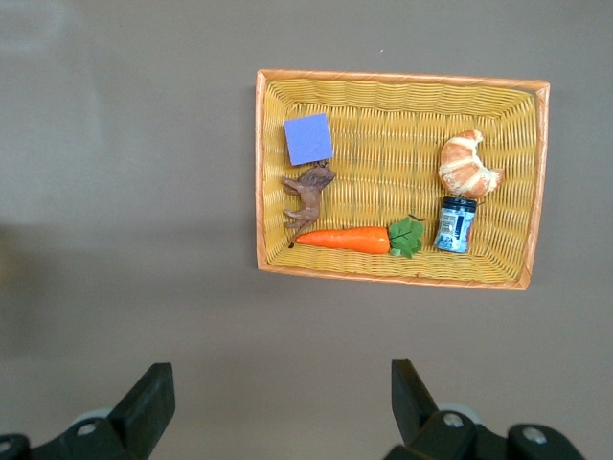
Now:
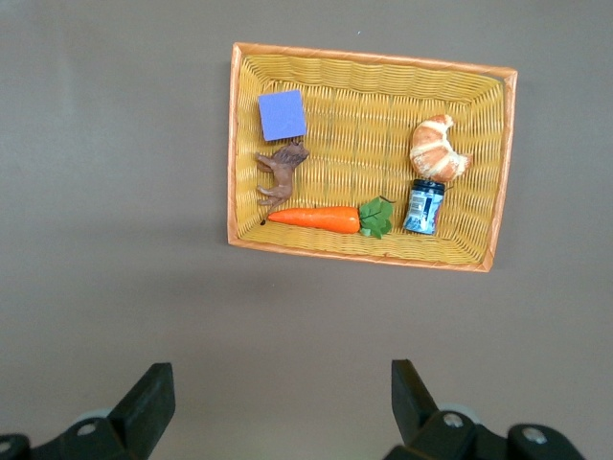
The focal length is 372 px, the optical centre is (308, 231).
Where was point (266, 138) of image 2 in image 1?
[293, 162]
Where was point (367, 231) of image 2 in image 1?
[397, 251]
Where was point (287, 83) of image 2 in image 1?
[311, 105]
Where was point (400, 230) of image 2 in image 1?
[431, 248]
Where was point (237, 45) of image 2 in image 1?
[261, 72]
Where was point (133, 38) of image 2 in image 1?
[158, 68]
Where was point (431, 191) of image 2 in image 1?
[462, 209]
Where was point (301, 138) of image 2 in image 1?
[327, 160]
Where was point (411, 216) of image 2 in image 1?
[442, 234]
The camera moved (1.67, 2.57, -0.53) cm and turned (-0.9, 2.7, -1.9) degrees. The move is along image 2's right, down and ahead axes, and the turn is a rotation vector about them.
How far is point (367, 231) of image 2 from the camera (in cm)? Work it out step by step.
In image 1: (397, 251)
Lens distortion: small
Without the rotation = (397, 251) rotated by (0.9, -2.7, 1.9) degrees = (378, 248)
Shift in y = 248 - 231 = 17 px
Pixels from centre = 248 - 231 = 17 px
Depth = (focal length × move down - pixels from centre × move ahead) / shift = (372 × 2.57 - 17 × (-0.53)) / 17 = (956.04 - (-9.01)) / 17 = 965.05 / 17 = 56.8 cm
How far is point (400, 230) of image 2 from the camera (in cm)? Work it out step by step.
In image 1: (431, 248)
Lens distortion: small
Without the rotation = (431, 248) rotated by (0.9, -2.7, 1.9) degrees = (411, 246)
Shift in y = 246 - 230 = 16 px
Pixels from centre = 246 - 231 = 15 px
Depth = (focal length × move down - pixels from centre × move ahead) / shift = (372 × 2.57 - 15 × (-0.53)) / 16 = (956.04 - (-7.95)) / 16 = 963.99 / 16 = 60.2 cm
